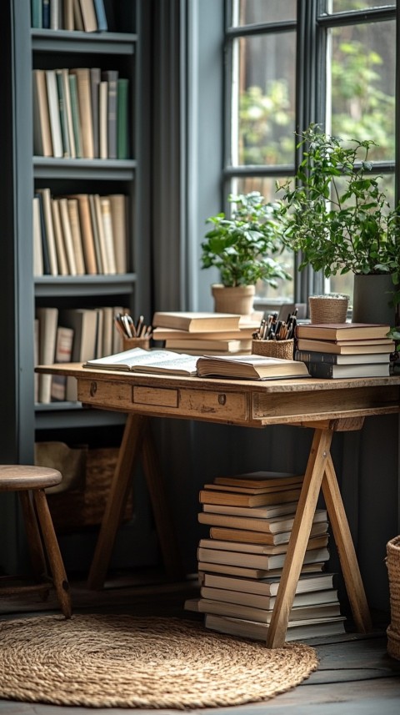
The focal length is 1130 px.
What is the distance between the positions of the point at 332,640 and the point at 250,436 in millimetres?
1002

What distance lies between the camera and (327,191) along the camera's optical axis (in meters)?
3.65

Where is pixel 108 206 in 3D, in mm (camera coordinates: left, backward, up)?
(353, -4383, 584)

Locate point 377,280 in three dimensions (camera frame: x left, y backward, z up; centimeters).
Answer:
(-56, -360, 24)

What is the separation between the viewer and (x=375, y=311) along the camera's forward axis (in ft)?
11.9

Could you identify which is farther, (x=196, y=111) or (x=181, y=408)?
(x=196, y=111)

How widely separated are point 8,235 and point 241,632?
165 cm

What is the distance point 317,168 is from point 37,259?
1.18 m

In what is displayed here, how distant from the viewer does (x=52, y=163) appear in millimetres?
4215

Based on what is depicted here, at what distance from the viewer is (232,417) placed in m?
3.32

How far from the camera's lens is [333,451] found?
12.8 ft

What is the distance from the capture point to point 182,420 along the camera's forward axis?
4.39 m

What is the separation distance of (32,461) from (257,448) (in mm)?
842

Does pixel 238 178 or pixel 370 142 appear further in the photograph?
pixel 238 178

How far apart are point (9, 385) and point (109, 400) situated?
0.52 m

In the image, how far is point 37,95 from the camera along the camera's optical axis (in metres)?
4.20

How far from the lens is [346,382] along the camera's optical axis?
3.36 metres

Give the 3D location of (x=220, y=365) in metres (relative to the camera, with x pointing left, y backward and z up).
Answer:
(-0.06, -3.39, -0.02)

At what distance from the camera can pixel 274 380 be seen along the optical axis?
3.30m

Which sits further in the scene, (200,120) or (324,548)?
(200,120)

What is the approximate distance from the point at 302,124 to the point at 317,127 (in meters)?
0.18
